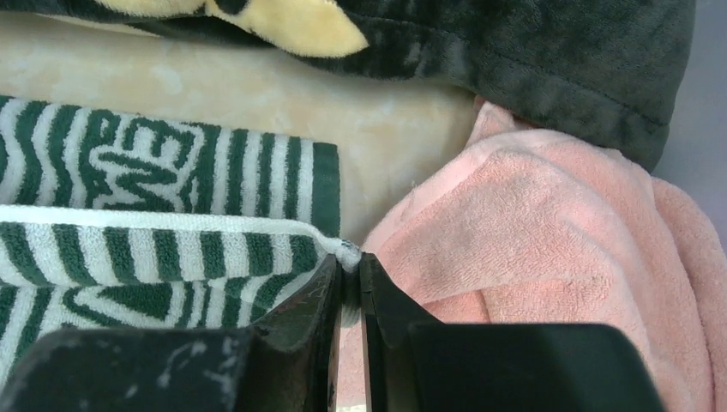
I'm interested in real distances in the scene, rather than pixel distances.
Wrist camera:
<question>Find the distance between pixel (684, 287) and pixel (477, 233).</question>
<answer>16.5 centimetres</answer>
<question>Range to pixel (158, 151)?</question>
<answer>21.5 centimetres</answer>
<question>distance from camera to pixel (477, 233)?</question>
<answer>20.5 centimetres</answer>
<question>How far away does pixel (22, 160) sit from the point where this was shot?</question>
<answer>19.9 centimetres</answer>
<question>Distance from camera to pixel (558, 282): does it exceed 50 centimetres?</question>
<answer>no</answer>
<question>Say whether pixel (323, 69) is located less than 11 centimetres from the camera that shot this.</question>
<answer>no</answer>
